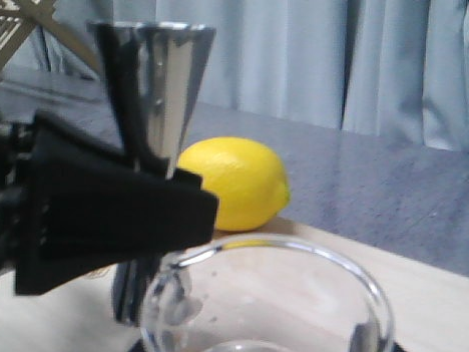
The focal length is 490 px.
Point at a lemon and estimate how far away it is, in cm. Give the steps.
Pixel: (242, 170)
Endpoints: (215, 138), (265, 222)
Size in the image = √((265 - 215)² + (222 - 138)²) = 98 px
True size ≈ 6.6 cm
Distance from the camera = focal length · true size / size in the image = 490 · 6.6 / 98 = 33.0 cm
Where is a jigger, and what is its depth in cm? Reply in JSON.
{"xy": [154, 62], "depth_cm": 16.1}
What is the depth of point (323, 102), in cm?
69.8
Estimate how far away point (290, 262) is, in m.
0.12
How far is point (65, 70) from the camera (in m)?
1.06
